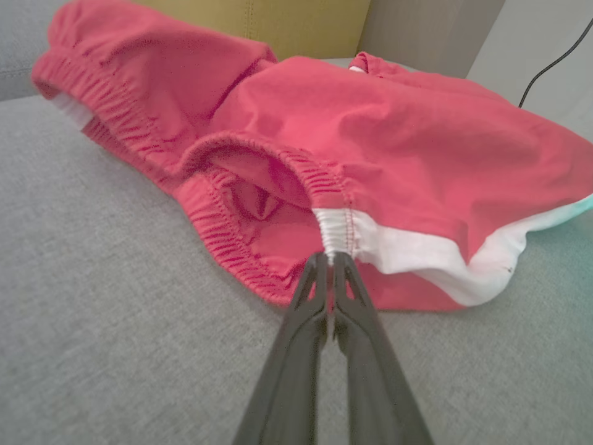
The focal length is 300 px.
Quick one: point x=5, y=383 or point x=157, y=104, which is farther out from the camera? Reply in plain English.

Of point x=157, y=104 and point x=5, y=383, the more distant from the viewpoint is point x=157, y=104.

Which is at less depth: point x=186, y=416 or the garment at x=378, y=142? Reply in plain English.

Comparing point x=186, y=416 and the garment at x=378, y=142, the smaller distance from the camera belongs to point x=186, y=416.

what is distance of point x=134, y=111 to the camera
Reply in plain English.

By my estimate, point x=134, y=111 is 149 mm from the camera.

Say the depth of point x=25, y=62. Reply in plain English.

Point x=25, y=62 has a depth from the camera of 351 mm.

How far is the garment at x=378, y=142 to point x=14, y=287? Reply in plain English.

Measured point to point, the garment at x=378, y=142 and point x=14, y=287 are 175 mm apart.

